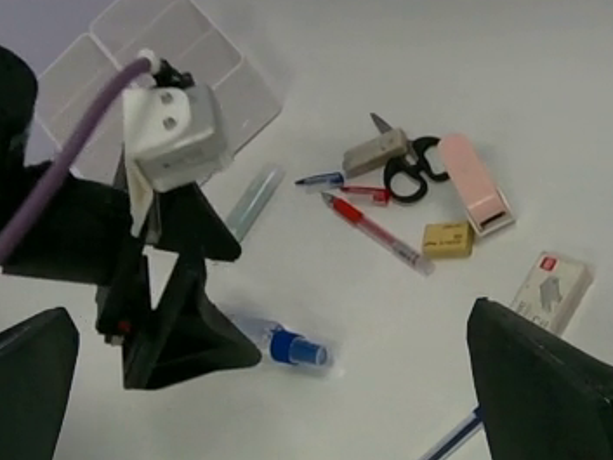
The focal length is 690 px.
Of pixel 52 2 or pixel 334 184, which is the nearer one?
pixel 334 184

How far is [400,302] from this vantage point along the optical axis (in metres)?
0.474

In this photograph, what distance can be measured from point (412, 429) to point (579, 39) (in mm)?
313

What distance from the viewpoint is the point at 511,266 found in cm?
44.3

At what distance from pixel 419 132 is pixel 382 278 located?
0.431ft

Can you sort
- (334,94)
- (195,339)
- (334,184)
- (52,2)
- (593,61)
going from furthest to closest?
(52,2), (334,94), (334,184), (593,61), (195,339)

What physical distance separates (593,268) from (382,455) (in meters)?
0.170

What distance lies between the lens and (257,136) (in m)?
0.666

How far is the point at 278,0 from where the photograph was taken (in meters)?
0.787

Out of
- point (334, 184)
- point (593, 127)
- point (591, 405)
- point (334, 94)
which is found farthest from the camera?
point (334, 94)

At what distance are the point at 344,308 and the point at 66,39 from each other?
55.4 cm

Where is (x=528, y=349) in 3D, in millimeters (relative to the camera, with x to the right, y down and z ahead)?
(36, 19, 111)

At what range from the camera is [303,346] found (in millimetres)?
472

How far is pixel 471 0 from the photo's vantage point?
0.602m

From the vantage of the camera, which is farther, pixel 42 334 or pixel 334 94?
pixel 334 94

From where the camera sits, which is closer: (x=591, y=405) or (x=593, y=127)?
(x=591, y=405)

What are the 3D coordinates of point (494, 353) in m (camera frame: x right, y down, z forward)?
(0.036, 0.023, 0.131)

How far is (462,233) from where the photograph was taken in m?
0.462

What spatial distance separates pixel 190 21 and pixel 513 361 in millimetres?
622

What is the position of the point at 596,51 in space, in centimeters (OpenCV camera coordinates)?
(21.0, -13.0, 49.7)

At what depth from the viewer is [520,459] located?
11.6 centimetres

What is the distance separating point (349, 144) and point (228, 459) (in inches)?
10.73

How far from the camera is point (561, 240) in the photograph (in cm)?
43.3
